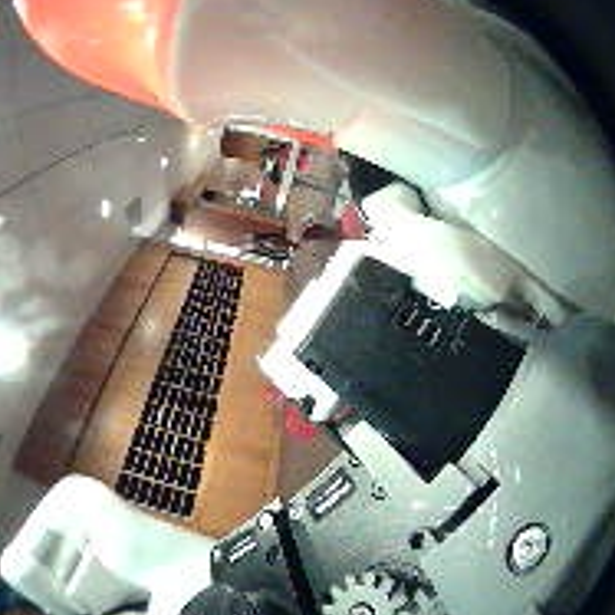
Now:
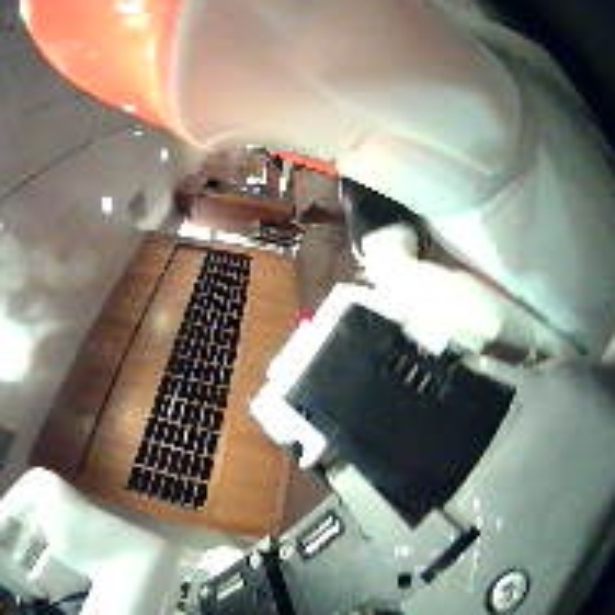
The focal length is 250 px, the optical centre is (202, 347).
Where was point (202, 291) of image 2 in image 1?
[194, 300]
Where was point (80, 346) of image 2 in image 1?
[70, 350]
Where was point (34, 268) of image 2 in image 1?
[33, 266]
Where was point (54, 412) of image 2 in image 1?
[41, 416]
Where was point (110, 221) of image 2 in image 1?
[107, 225]
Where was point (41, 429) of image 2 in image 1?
[27, 432]
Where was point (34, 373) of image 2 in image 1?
[27, 374]
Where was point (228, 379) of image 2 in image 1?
[218, 388]
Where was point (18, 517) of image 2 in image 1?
[60, 529]
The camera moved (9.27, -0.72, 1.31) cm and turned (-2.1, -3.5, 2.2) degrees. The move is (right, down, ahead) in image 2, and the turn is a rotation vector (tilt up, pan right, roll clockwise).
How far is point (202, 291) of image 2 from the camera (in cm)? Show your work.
Same point in image 1: (194, 300)
Lens distortion: small
With the camera's turn undone = (194, 300) rotated by (2.1, 3.5, -2.2) degrees = (207, 291)
Parallax in x = 207 - 202 = 5 px, too small to triangulate
Estimated depth ≈ 410.6 cm
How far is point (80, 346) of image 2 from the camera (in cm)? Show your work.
Same point in image 1: (70, 350)
Lens distortion: too large to triangulate
Estimated depth ≈ 346.5 cm
